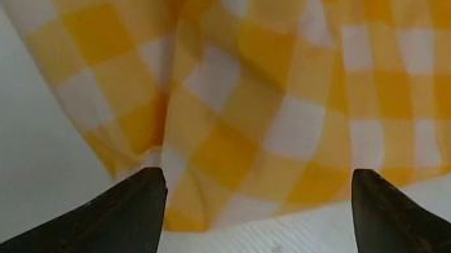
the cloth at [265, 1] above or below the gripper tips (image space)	above
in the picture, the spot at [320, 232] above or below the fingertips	below
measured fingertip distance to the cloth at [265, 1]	8.5 cm
